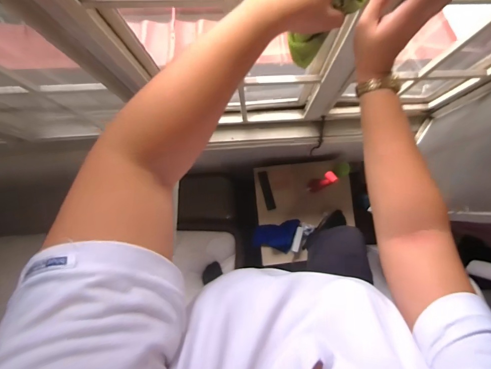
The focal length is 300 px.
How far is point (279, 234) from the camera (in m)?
1.218
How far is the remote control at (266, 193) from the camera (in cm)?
125.2
